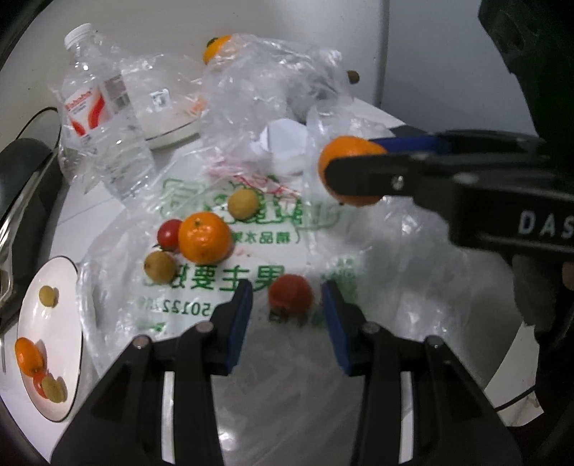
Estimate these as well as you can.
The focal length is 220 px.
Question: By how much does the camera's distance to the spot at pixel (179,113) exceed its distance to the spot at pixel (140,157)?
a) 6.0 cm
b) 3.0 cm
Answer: a)

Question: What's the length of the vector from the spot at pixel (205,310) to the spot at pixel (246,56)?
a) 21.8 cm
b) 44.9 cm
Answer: a)

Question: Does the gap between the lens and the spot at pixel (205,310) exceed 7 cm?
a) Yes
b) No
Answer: a)

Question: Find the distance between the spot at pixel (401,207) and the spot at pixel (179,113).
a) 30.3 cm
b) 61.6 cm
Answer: a)

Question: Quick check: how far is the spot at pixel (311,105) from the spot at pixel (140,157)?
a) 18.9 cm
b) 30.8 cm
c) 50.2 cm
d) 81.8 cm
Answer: a)

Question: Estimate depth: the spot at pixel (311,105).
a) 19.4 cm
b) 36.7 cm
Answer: a)

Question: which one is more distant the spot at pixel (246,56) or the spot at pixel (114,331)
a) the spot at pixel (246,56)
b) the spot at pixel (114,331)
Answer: a)

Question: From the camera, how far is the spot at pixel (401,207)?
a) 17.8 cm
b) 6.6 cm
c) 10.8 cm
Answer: a)

